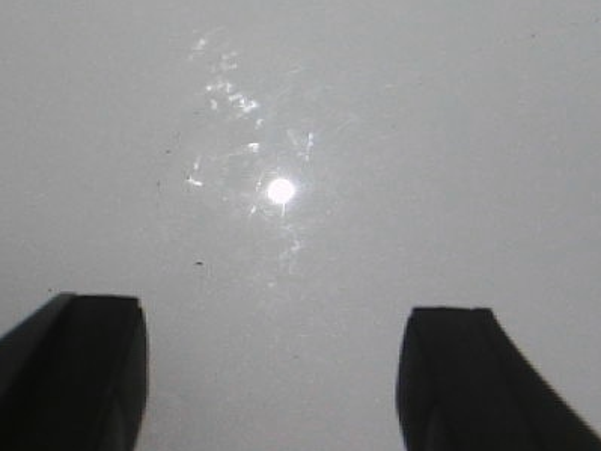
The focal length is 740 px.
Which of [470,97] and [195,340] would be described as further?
[470,97]

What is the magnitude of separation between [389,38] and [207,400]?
0.231 m

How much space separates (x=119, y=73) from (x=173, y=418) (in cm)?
20.4

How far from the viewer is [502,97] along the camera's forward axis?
40.7 centimetres

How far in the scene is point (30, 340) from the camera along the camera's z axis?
0.320 feet

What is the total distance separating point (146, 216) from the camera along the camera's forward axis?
0.380 m

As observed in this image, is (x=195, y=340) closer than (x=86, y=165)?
Yes

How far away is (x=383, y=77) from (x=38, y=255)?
21.0 cm

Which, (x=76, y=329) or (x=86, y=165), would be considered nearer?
(x=76, y=329)

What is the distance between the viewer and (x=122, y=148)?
0.401 m

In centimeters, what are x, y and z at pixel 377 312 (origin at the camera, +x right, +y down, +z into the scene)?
(3.6, 4.1, 35.1)

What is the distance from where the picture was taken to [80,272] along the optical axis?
0.366 metres

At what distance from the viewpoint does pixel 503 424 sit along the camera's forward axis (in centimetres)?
8.9

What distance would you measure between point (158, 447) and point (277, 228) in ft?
0.383

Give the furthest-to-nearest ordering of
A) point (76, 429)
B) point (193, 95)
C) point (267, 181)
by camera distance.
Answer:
point (193, 95) → point (267, 181) → point (76, 429)

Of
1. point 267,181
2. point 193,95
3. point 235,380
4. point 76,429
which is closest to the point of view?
point 76,429

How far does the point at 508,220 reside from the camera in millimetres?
371

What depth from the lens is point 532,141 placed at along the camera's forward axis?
0.393 m

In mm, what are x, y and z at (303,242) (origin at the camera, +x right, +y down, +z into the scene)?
(1, 8, 370)

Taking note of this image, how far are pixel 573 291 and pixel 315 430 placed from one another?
13.6 centimetres

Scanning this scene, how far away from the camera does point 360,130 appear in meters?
0.400

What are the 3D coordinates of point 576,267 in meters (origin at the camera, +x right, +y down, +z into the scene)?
(0.131, 0.020, 0.358)

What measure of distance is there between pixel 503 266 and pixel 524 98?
10.3 centimetres
